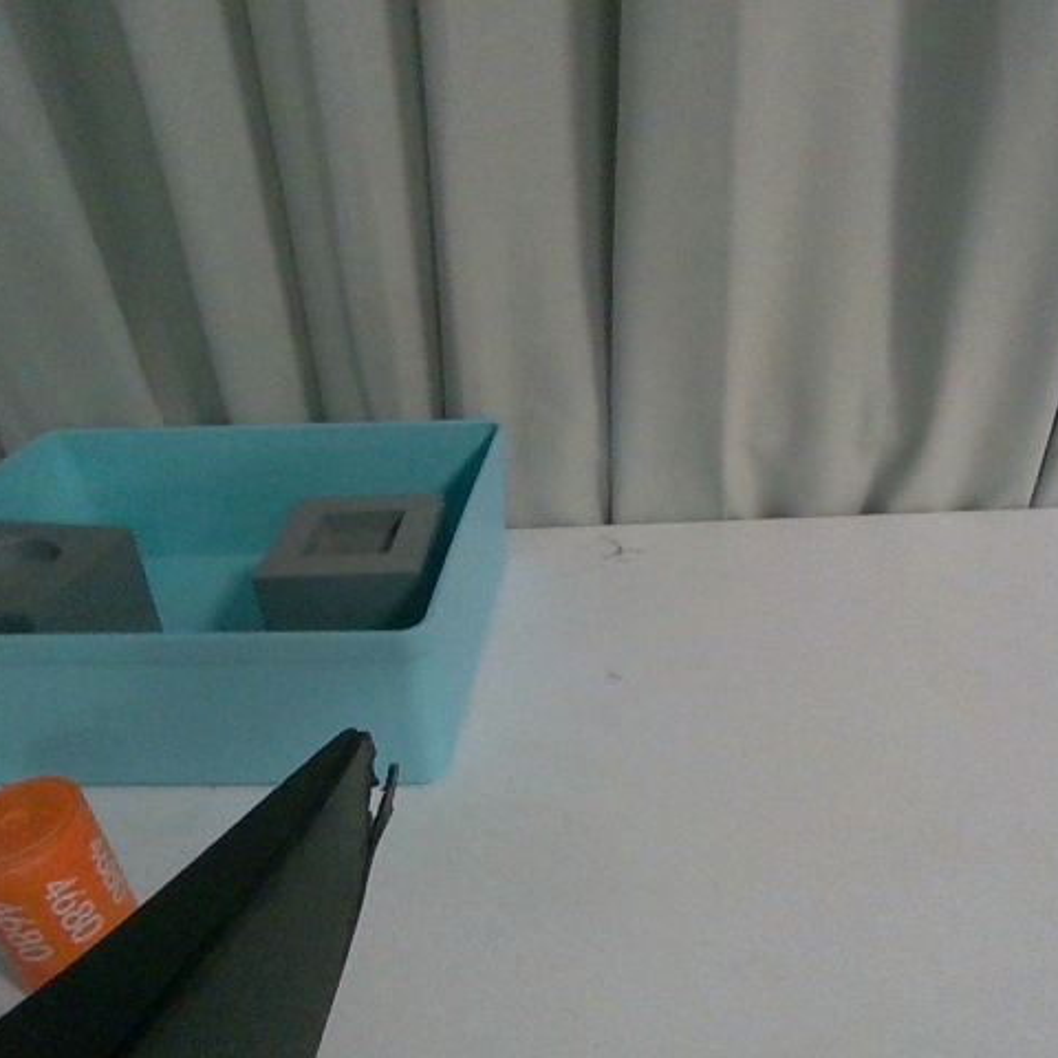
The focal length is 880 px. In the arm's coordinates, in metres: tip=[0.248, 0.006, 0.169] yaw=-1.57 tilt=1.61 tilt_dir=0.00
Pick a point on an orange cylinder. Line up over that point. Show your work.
Orange cylinder: pixel (38, 880)
Going straight down, the gripper lands: below the image
Offset right in the image ≈ -0.229 m
Offset up in the image ≈ 0.147 m
Image right, in the arm's axes = (cos(yaw), sin(yaw)) = (cos(-1.57), sin(-1.57)) = (0.001, -1.000)
Image up, in the arm's axes = (-sin(yaw), cos(yaw)) = (1.000, 0.001)
Move = offset right · image right + offset up · image up = -0.229 · (0.001, -1.000) + 0.147 · (1.000, 0.001) = (0.147, 0.229) m
Target = tip + move = (0.248, 0.006) + (0.147, 0.229) = (0.395, 0.235) m
Length of the move = √(0.147² + 0.229²) = 0.272 m
Lined up already (within 0.02 m)? 0.272 ≥ 0.02, so no
